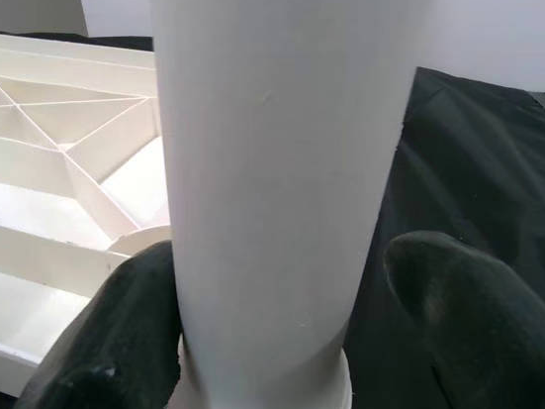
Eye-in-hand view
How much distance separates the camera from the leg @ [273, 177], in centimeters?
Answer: 5.7 centimeters
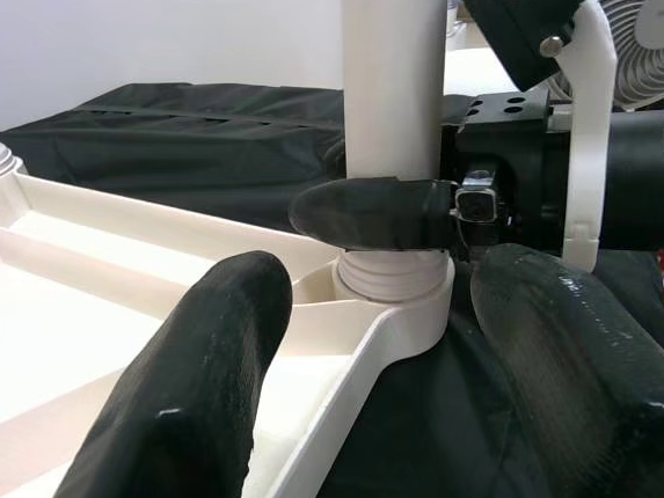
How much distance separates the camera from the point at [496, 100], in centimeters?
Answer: 16.7 centimeters
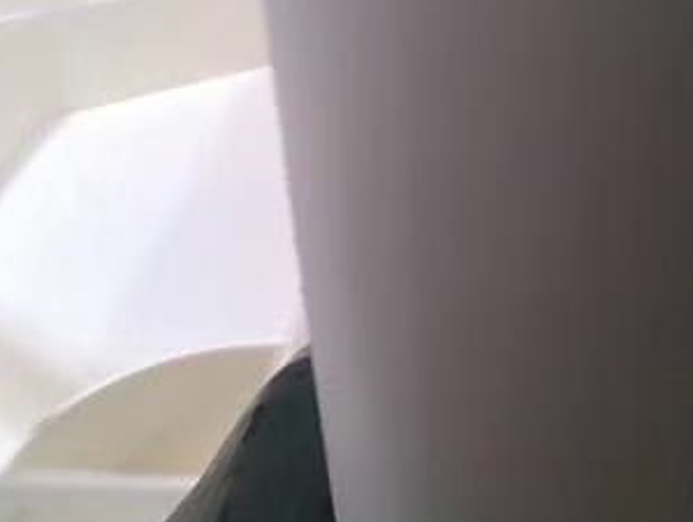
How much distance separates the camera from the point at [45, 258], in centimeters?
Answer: 23.2 centimeters
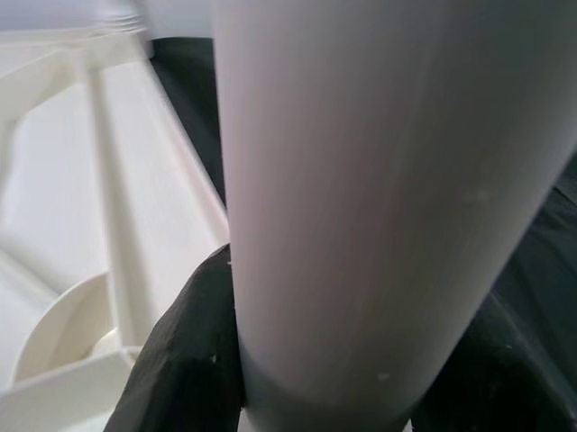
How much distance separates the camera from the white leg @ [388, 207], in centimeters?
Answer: 4.8 centimeters
